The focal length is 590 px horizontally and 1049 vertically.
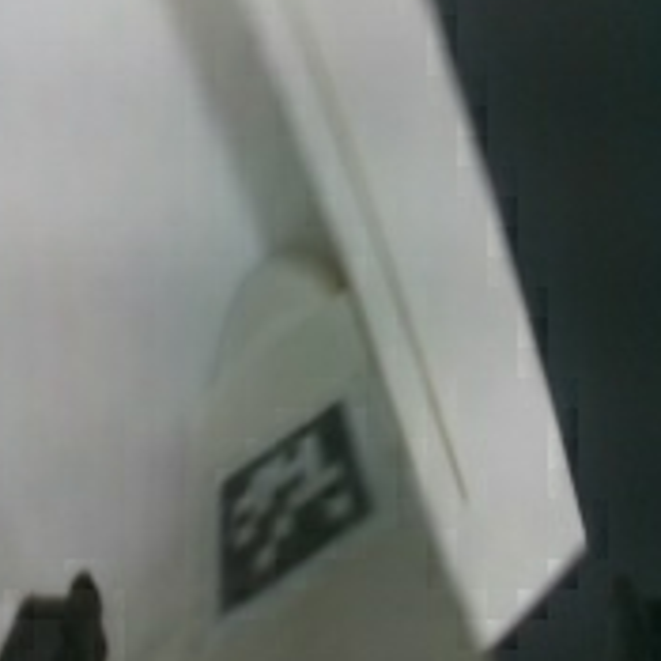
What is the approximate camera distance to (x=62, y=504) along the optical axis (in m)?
0.142

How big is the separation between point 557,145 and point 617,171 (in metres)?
0.016

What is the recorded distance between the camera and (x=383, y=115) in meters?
0.109

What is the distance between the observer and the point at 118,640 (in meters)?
0.149

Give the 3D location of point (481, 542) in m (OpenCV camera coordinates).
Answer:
(0.032, 0.025, 0.127)

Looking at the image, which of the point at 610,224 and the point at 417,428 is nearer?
the point at 417,428

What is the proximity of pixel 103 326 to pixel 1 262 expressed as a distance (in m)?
0.023

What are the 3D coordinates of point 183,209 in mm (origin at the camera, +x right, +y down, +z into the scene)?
(-33, -15, 133)

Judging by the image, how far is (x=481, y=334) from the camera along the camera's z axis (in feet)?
0.390

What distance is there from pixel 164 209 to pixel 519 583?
3.55 inches

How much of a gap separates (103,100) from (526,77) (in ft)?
0.311

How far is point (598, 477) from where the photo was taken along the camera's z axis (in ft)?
0.524

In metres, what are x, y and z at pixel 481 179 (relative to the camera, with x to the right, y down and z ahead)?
(0.028, -0.016, 0.113)

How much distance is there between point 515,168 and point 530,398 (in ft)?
0.116

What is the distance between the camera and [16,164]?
0.127 metres

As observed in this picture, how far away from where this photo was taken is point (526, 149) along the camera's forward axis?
5.57 inches

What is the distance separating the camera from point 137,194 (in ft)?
0.430

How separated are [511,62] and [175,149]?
0.252ft

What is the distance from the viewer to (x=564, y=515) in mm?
129

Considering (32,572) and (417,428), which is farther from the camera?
(32,572)

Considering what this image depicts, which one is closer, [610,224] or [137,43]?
[137,43]
